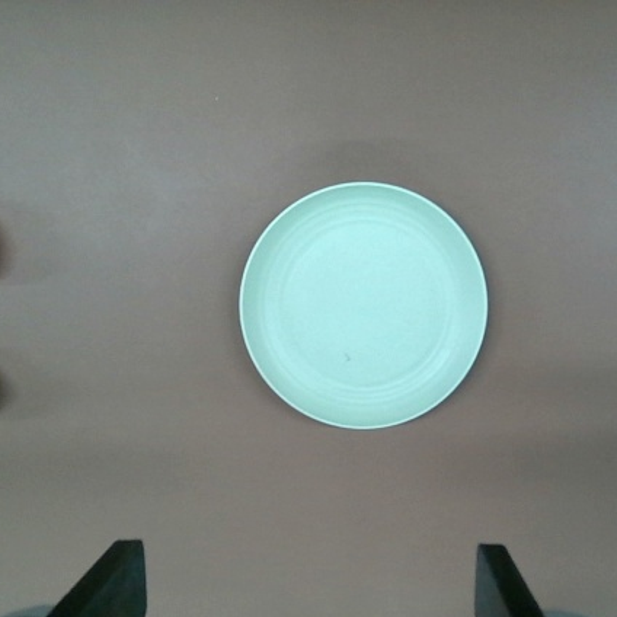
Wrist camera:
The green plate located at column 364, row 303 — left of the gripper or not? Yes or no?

no

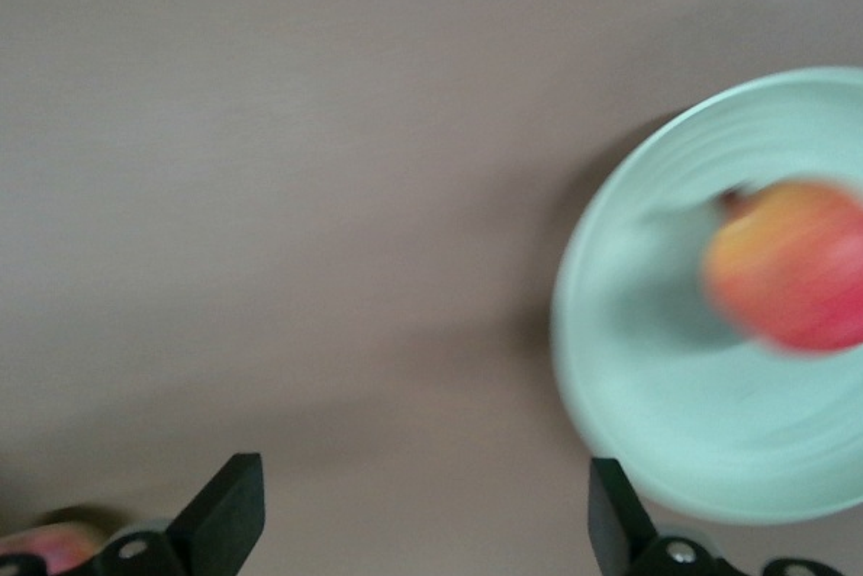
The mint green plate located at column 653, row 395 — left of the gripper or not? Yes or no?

no

